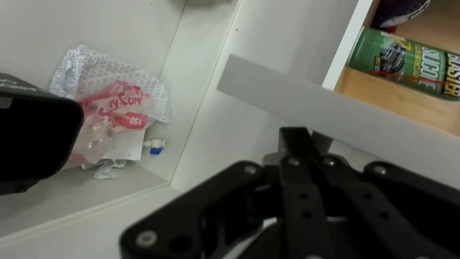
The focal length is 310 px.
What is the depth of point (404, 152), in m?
0.124
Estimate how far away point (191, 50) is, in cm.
87.9
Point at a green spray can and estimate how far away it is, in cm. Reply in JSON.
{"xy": [420, 64], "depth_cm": 42.2}
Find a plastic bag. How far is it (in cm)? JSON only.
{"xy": [119, 105], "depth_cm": 65.6}
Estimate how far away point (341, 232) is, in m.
0.090
